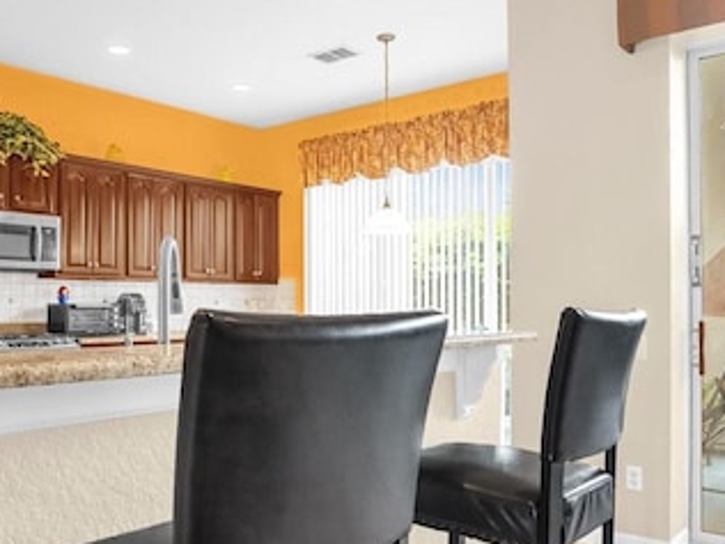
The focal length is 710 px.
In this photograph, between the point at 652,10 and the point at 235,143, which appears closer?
the point at 652,10

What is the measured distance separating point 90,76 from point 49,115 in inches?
16.2

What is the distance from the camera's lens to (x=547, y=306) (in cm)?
338

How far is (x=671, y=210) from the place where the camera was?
3.12m

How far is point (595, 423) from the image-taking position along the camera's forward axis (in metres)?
1.53

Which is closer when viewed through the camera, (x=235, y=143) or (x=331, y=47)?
(x=331, y=47)

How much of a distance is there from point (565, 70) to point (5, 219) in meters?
3.47

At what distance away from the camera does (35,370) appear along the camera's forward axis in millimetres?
889

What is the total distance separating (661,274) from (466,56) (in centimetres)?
233

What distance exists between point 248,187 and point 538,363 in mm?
3581

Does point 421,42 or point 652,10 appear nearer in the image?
point 652,10

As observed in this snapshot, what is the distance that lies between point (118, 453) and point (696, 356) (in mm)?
2819

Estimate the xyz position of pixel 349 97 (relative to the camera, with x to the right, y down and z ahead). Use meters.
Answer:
(-0.12, -1.37, 5.73)

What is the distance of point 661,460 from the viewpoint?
3108mm

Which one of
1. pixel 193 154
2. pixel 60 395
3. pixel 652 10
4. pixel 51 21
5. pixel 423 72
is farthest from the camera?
pixel 193 154

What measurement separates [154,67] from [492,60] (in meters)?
2.33

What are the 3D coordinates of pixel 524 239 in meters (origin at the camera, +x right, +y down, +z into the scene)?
(0.76, -0.14, 3.45)

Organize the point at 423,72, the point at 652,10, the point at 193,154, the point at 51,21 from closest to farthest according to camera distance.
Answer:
1. the point at 652,10
2. the point at 51,21
3. the point at 423,72
4. the point at 193,154

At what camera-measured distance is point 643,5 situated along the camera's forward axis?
3097 millimetres

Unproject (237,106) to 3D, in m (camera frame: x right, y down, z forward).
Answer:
(-1.06, -1.37, 5.94)

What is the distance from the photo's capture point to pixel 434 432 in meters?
2.12

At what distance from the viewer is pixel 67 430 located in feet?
3.94

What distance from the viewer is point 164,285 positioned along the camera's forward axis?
148cm
